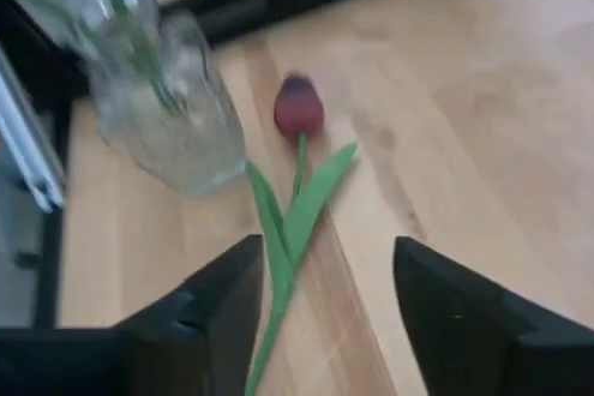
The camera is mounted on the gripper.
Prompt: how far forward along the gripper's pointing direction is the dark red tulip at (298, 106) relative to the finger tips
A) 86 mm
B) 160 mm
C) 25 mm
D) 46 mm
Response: B

